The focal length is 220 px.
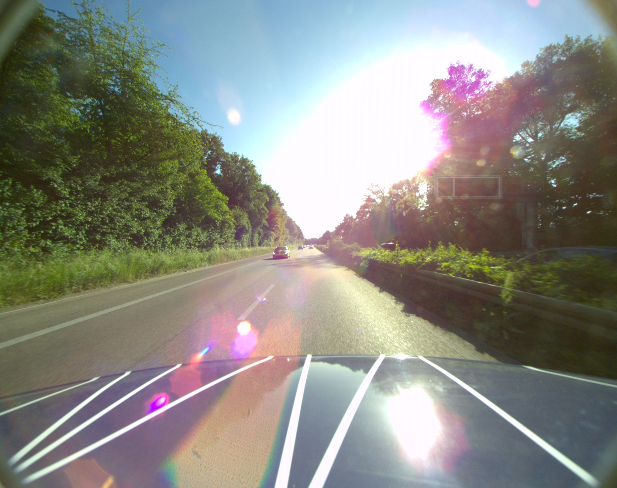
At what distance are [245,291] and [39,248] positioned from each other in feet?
32.3

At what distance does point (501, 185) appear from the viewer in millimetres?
18033

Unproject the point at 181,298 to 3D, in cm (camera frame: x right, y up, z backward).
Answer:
(-428, -175, -723)

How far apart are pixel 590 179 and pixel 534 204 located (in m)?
5.55

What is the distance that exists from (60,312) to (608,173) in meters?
26.5

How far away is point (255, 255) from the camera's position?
31879 mm

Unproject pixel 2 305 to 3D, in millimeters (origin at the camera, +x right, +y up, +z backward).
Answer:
(-8298, -1595, -5841)

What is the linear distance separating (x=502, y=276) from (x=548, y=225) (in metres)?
21.9

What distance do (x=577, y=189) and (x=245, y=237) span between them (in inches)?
1437

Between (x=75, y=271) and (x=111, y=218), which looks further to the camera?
(x=111, y=218)

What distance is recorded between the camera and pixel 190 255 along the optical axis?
16.8 m

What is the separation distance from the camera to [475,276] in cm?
445

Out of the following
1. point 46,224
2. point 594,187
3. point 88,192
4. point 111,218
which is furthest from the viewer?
point 594,187

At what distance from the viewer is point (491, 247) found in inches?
927

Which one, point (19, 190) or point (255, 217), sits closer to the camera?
point (19, 190)

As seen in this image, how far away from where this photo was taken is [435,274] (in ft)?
19.2

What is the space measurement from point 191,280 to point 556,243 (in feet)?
88.5

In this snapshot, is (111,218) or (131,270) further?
(111,218)

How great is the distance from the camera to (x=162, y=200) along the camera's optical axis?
1775cm

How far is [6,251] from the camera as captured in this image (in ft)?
28.4

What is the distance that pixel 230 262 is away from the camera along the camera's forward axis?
72.0 feet

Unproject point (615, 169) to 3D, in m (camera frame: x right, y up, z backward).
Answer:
(17.30, 4.34, -12.26)

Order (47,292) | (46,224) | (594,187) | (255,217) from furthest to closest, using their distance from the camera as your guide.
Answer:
(255,217) > (594,187) > (46,224) > (47,292)
